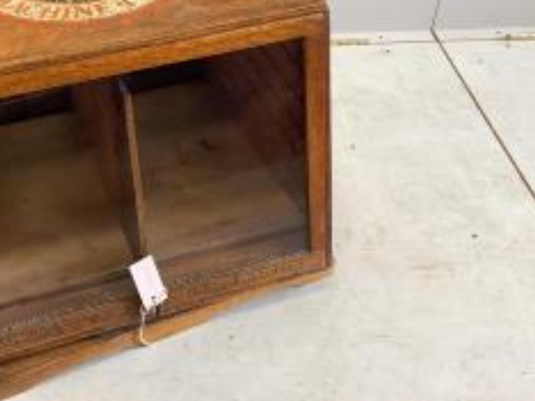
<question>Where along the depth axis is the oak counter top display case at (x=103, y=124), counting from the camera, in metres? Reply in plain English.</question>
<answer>It's about 1.35 m away.</answer>
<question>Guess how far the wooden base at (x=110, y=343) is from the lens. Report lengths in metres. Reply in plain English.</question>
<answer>The camera is 1.33 m from the wooden base at (x=110, y=343).</answer>
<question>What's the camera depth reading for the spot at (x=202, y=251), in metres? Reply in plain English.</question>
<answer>That's 1.36 m.</answer>
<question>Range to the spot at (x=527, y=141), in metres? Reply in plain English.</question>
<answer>Roughly 1.61 m.</answer>
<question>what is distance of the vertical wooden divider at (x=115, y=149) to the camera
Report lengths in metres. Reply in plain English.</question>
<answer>1.33 m or so.</answer>
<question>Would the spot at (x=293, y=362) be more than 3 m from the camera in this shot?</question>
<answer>No.</answer>
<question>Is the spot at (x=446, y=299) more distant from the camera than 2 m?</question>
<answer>No.</answer>
